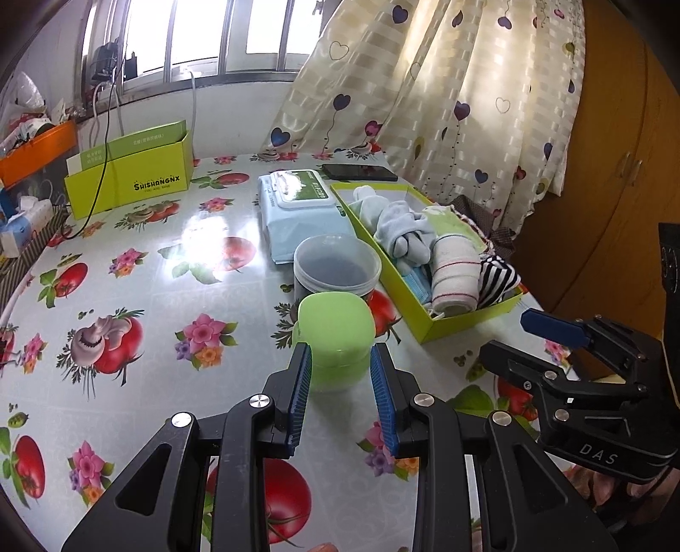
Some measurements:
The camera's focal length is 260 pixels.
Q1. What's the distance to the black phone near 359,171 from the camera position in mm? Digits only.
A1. 530

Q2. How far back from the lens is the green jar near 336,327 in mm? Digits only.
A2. 155

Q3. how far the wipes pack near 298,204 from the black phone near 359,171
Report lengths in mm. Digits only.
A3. 327

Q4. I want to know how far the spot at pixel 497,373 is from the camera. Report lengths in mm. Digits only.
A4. 124

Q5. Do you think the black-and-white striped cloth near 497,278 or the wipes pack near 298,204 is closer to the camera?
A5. black-and-white striped cloth

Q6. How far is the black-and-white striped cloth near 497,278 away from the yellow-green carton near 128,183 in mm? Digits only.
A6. 580

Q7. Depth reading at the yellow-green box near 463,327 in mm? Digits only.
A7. 239

